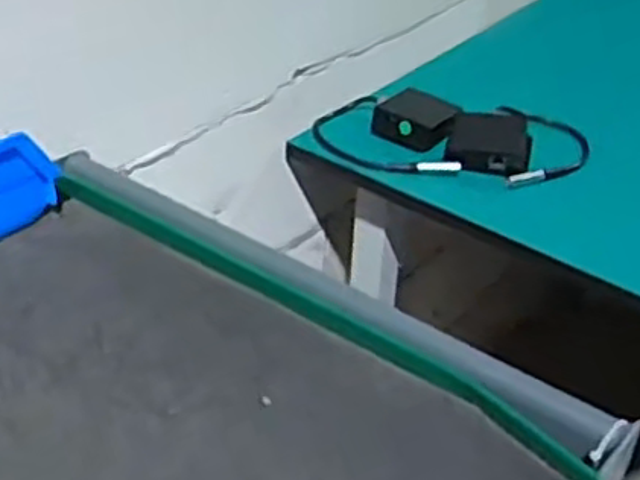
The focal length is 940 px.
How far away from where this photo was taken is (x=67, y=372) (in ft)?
1.59

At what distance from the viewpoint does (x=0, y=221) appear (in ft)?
1.89

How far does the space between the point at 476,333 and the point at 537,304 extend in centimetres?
13.3

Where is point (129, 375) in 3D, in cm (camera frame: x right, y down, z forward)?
(-9.8, 7.0, 48.2)

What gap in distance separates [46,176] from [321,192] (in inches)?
20.62

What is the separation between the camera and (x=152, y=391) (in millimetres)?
474

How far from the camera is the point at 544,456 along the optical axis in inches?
17.69

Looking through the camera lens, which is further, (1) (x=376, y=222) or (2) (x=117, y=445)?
(1) (x=376, y=222)

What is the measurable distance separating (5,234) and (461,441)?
1.025 feet

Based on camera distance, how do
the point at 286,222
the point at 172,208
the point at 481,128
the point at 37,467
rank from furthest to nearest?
1. the point at 286,222
2. the point at 481,128
3. the point at 172,208
4. the point at 37,467

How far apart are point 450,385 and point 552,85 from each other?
90.3 centimetres

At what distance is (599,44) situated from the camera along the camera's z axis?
126.2cm

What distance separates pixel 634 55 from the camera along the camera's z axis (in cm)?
121.9

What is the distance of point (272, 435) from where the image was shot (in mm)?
455

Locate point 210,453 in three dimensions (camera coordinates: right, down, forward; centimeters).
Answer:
(-5.2, 10.1, 44.3)

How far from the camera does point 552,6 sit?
140.2 centimetres

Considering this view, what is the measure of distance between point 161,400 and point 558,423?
21.6cm

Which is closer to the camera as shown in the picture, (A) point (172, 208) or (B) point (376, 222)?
(A) point (172, 208)

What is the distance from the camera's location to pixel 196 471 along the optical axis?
433 mm

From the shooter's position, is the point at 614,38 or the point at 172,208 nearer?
the point at 172,208

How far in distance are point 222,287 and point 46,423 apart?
134 millimetres

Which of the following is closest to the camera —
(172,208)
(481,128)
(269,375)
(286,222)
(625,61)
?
(269,375)

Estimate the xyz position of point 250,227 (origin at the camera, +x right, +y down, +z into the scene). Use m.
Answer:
(-0.076, -0.014, 1.019)
